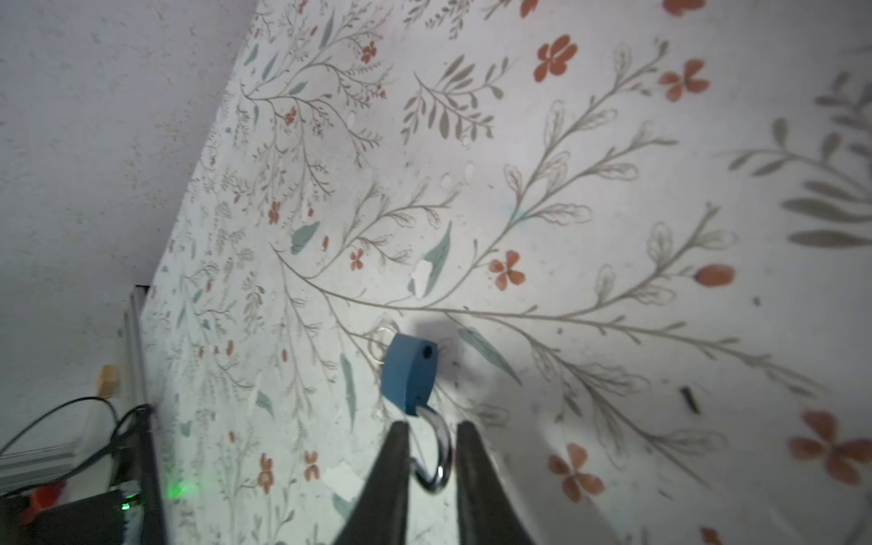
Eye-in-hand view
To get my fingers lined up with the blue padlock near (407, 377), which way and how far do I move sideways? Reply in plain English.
Around 0.8 centimeters left.

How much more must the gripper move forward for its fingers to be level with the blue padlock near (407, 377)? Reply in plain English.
Approx. 1.5 centimeters.

